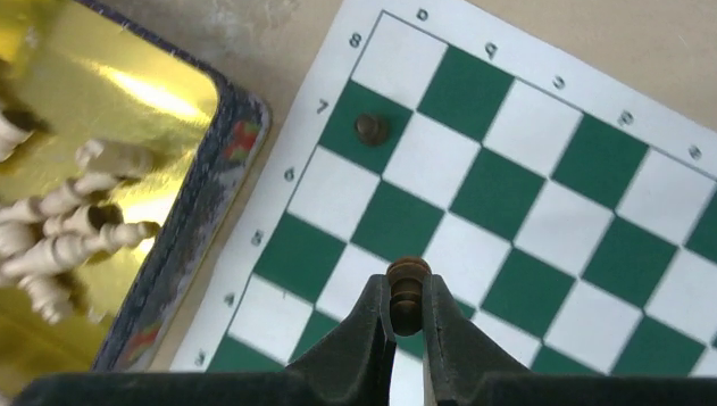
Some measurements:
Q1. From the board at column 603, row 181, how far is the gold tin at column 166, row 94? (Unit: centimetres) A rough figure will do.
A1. Close to 22 cm.

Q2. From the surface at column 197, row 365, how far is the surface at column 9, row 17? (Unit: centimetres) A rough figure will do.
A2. Close to 20 cm.

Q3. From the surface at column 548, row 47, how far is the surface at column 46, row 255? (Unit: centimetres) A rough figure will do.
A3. Close to 27 cm.

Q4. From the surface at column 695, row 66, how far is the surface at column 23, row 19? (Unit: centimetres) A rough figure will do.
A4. Close to 34 cm.

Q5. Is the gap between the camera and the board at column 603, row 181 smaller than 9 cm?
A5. no

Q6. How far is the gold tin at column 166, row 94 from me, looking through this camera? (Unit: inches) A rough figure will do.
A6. About 10 in.

